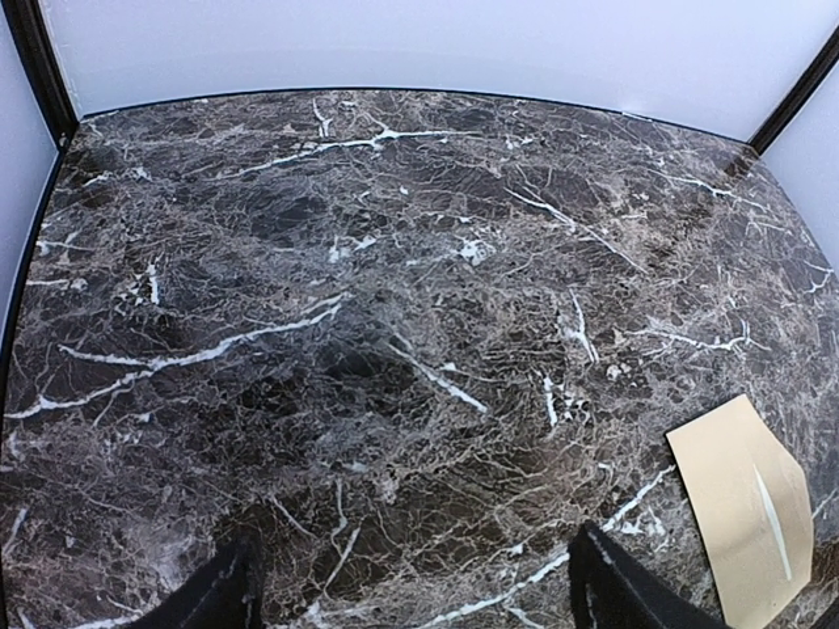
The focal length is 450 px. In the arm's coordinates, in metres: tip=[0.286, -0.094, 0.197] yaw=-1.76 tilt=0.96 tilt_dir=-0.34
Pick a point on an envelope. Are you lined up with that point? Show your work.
Envelope: pixel (728, 498)
Spot straight below the gripper: (356, 554)
Error right in the picture ≈ 0.310 m
Error up in the picture ≈ 0.012 m
Picture right, in the arm's axes = (cos(yaw), sin(yaw)) = (cos(-1.76), sin(-1.76)) = (-0.188, -0.982)
Picture up, in the arm's axes = (-sin(yaw), cos(yaw)) = (0.982, -0.188)
Move = error right · picture right + error up · picture up = 0.310 · (-0.188, -0.982) + 0.012 · (0.982, -0.188) = (-0.046, -0.307) m
New position = tip + move = (0.286, -0.094) + (-0.046, -0.307) = (0.240, -0.401) m
Length of the move = √((-0.046)² + (-0.307)²) = 0.310 m
Lined up (within 0.02 m)? 0.310 ≥ 0.02, so no
